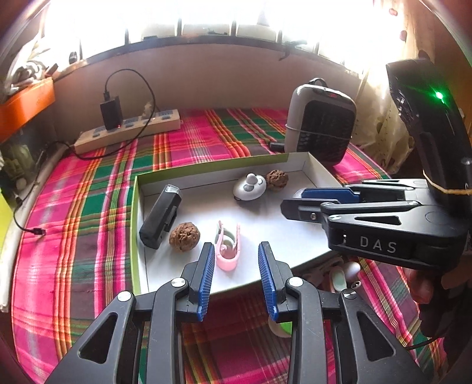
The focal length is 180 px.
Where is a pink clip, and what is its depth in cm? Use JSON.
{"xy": [227, 248], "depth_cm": 15.9}
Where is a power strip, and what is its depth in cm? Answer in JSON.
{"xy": [166, 120], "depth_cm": 33.3}
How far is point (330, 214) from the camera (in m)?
0.102
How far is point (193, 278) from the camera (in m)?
0.081
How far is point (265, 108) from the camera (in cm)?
50.7
